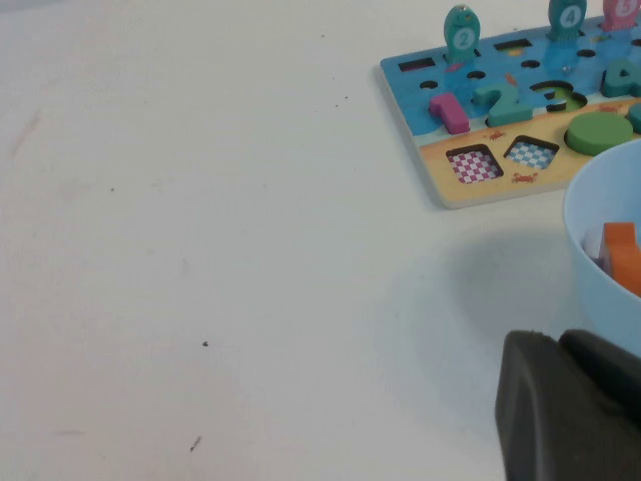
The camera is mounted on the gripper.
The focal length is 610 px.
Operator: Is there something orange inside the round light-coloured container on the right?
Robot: Yes, an orange piece.
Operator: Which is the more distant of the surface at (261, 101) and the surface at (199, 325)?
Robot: the surface at (261, 101)
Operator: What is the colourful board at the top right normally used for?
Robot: Helping children learn numbers through play.
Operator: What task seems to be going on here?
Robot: Possibly sorting toy pieces.
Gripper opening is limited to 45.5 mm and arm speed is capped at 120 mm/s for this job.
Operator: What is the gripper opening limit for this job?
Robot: The gripper opening is limited to 45.5 mm.
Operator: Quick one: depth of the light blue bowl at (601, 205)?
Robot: around 30.6 centimetres
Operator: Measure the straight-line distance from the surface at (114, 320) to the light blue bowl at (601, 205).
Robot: around 26.5 centimetres
